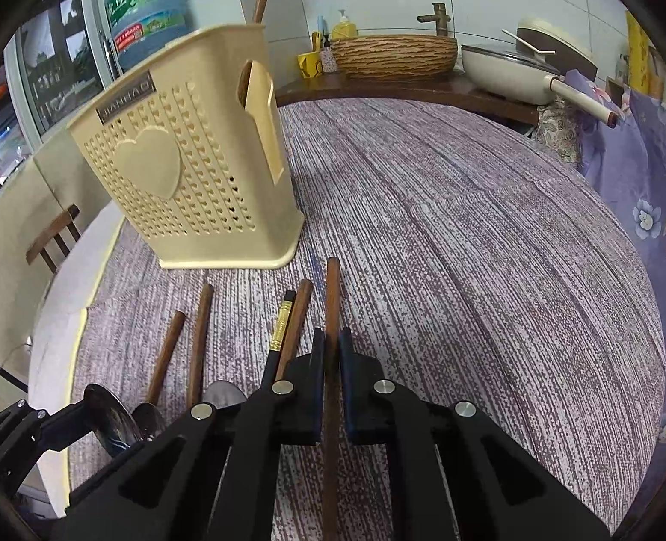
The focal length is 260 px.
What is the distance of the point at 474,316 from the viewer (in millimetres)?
136

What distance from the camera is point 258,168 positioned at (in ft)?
0.427

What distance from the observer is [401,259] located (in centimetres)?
17.2

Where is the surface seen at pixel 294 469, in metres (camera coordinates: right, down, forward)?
(-0.018, 0.095, 0.098)

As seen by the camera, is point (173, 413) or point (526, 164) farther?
point (526, 164)

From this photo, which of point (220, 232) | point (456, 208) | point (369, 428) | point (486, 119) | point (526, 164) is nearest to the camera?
point (369, 428)

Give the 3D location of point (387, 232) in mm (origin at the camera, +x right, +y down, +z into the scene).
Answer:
(40, -28, 189)

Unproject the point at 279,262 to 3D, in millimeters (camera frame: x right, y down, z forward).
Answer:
(-37, -6, 180)

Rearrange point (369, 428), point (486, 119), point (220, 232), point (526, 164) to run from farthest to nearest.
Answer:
point (486, 119), point (526, 164), point (220, 232), point (369, 428)

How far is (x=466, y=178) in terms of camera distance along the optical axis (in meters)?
0.226

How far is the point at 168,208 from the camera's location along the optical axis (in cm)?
14.9

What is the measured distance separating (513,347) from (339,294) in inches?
4.31

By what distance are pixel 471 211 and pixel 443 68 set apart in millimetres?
614

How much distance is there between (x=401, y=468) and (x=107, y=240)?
399 millimetres

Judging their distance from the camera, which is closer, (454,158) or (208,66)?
(208,66)

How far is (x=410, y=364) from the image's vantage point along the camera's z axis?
12.6 cm

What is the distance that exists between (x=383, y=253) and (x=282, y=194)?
0.079 metres

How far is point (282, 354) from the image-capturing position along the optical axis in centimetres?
13.6

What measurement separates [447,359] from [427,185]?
161 mm

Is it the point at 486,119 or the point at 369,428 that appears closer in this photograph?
the point at 369,428

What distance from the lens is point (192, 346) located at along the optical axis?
0.149 metres

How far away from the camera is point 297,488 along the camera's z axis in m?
0.091

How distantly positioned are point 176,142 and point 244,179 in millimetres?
44
